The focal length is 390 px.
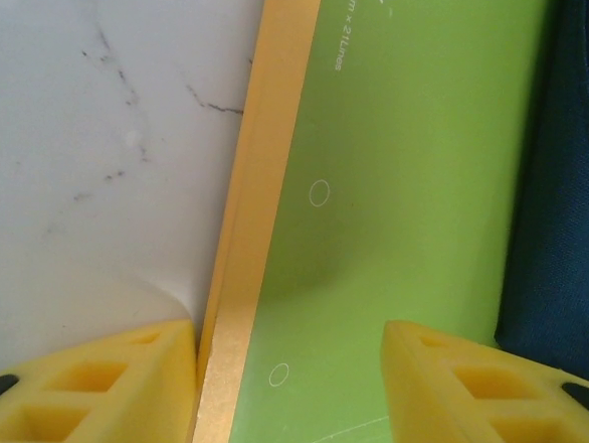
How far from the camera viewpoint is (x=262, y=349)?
0.327ft

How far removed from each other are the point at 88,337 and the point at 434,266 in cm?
10.5

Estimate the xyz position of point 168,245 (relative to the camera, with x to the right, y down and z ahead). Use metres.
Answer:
(-0.026, 0.005, 0.080)

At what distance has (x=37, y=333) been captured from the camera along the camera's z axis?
0.070 m

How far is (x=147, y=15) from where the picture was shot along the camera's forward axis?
67mm

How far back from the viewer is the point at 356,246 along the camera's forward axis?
109mm

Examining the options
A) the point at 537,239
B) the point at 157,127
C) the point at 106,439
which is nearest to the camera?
the point at 106,439

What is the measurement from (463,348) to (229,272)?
5.0 centimetres

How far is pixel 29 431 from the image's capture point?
0.190 ft

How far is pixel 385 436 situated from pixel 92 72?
0.150 metres

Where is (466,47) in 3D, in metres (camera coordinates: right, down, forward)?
(0.050, -0.050, 0.113)

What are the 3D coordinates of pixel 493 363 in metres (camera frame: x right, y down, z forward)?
(0.036, 0.026, 0.072)

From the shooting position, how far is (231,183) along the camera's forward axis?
83 mm

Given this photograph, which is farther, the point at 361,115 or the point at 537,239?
the point at 537,239

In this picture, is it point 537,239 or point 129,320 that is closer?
point 129,320

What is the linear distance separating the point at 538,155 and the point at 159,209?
134 millimetres

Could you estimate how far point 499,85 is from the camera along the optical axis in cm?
12.7

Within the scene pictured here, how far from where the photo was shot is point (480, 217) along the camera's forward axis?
0.142 m

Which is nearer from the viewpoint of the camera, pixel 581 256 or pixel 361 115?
pixel 361 115

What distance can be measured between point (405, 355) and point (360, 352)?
0.047m

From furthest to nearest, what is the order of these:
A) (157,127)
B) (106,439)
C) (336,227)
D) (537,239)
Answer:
(537,239) > (336,227) > (157,127) > (106,439)

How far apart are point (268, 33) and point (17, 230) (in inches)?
2.27

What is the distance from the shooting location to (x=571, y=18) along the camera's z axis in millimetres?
124
